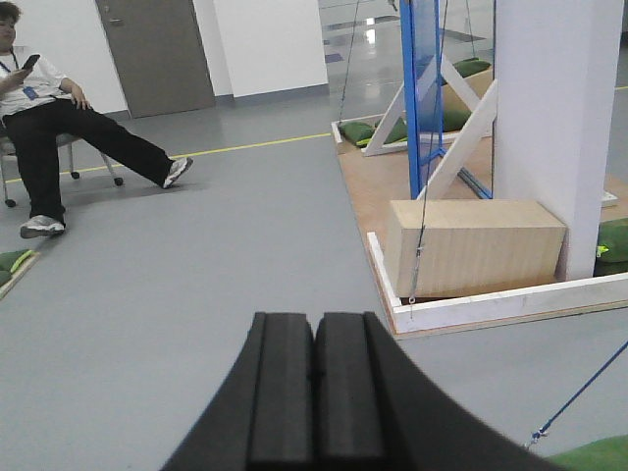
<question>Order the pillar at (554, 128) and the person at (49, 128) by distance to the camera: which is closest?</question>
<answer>The pillar</answer>
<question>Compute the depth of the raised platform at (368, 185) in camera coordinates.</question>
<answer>Approx. 259 centimeters</answer>
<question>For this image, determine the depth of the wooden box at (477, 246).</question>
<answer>Approx. 145 centimeters</answer>
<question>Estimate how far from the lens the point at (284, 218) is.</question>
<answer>Approx. 241 centimeters</answer>
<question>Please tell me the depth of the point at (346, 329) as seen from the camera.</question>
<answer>Approx. 11 centimeters</answer>
